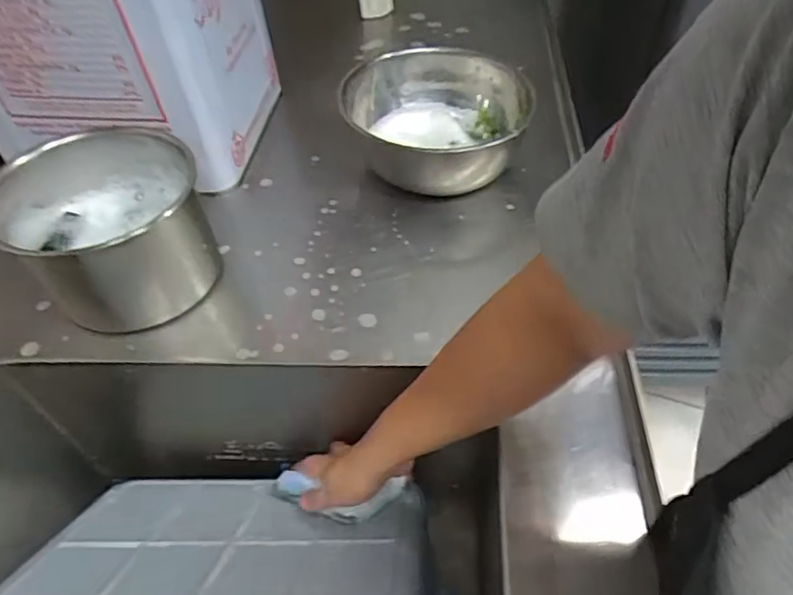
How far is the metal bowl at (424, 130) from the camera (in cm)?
64.7
